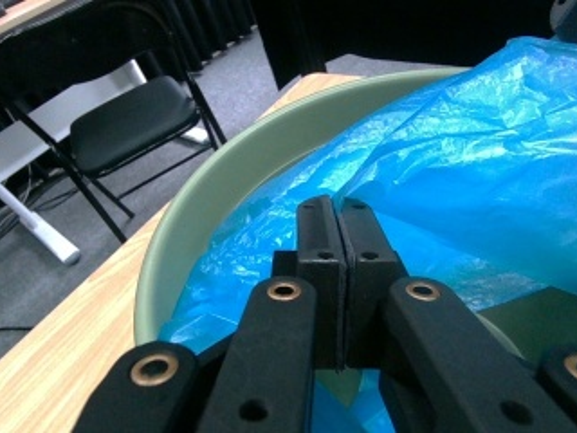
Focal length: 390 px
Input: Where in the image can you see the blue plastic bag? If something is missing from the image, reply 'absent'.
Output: 489,170
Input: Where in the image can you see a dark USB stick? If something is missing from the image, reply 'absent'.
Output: absent
